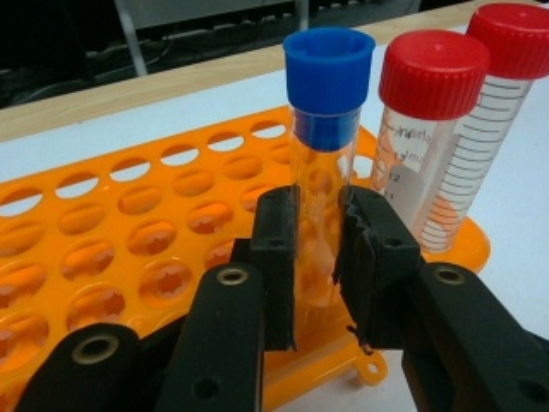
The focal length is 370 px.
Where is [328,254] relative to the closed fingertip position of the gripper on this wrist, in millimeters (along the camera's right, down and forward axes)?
(0, 3, -28)

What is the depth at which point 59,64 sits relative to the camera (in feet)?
4.73

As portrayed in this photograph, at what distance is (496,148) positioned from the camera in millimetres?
101

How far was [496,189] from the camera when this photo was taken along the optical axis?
218 millimetres

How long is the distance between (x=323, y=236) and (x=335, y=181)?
0.01 m

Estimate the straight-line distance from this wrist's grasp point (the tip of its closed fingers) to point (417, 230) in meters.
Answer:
0.03

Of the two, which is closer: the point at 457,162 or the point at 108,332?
the point at 108,332

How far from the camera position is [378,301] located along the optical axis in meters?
0.07

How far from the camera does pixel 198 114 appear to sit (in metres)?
0.29

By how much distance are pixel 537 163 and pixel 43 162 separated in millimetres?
324

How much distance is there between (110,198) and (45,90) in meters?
1.80

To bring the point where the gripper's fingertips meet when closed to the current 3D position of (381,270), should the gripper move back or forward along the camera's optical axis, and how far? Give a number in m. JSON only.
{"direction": "back", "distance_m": 0.041}

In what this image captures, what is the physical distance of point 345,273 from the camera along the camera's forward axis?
3.44 inches

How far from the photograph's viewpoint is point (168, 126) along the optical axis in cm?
27.7

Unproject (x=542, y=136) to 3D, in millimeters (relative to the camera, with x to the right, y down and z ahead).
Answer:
(188, -49, 254)

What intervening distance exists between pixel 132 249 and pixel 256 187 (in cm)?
5.4

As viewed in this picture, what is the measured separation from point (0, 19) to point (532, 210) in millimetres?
1815

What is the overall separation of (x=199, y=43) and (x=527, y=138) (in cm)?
191.6

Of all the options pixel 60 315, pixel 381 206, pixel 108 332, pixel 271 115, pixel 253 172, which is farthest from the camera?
pixel 271 115

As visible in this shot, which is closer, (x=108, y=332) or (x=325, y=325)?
(x=108, y=332)

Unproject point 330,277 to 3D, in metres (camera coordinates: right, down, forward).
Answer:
(0.013, 0.017, 0.089)

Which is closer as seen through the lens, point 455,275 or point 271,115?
point 455,275

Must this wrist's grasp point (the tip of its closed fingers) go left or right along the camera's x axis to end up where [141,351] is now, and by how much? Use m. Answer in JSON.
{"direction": "left", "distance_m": 0.034}

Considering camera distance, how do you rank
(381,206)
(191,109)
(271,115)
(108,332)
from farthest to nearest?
1. (191,109)
2. (271,115)
3. (381,206)
4. (108,332)

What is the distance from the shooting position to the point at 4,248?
0.462ft

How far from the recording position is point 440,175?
0.10m

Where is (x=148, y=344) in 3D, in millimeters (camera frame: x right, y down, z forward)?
(-22, 24, 66)
